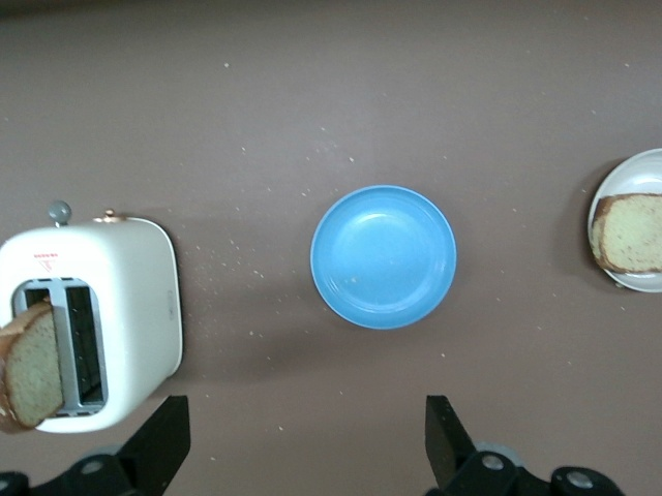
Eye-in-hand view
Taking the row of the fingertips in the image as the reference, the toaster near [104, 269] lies above it.
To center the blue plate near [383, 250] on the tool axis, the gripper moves 0.078 meters right and 0.030 meters up.
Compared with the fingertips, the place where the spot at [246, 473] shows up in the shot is lower.
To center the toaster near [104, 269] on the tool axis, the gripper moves 0.225 meters left and 0.024 meters up.
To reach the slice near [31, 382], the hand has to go left.
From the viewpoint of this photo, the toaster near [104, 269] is 0.407 meters away.
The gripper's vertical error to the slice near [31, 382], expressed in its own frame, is 0.080 meters down.
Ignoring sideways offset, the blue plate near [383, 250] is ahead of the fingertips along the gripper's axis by 0.403 meters.
